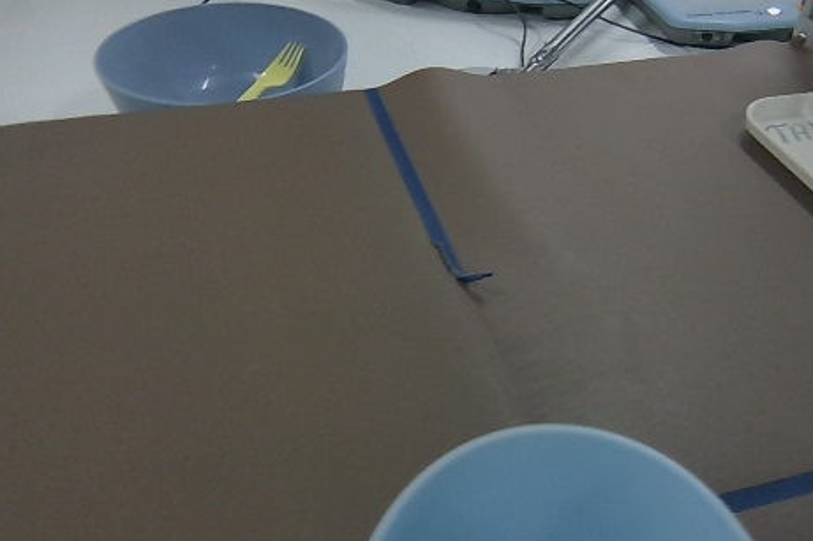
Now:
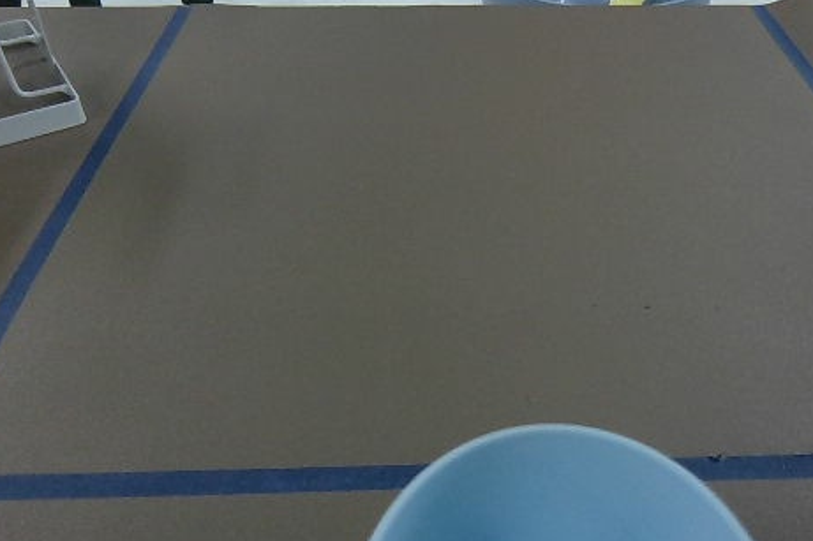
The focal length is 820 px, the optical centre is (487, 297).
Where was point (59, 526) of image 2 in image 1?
out of view
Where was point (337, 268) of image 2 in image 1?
out of view
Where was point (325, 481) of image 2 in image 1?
out of view
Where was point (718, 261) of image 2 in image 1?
[271, 395]
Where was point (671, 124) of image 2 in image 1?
[257, 240]
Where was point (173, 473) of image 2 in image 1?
out of view
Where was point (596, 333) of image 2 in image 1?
[132, 501]
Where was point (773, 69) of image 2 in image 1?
[370, 163]
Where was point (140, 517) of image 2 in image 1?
out of view
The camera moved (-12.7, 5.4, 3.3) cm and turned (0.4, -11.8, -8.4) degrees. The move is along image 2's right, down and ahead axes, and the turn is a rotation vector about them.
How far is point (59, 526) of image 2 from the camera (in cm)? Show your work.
In image 1: out of view, so can't triangulate
Estimated depth ≈ 25.4 cm
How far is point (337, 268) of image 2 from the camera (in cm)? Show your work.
In image 1: out of view, so can't triangulate
Estimated depth ≈ 35.1 cm
